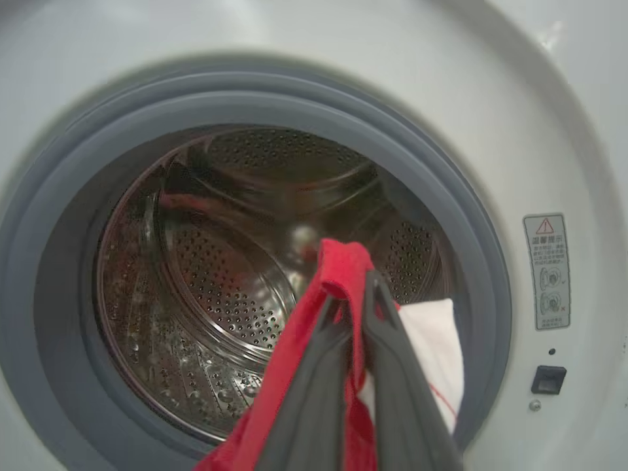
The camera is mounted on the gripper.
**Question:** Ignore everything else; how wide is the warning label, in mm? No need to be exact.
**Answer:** approx. 26 mm

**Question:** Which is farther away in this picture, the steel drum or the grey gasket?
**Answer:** the steel drum

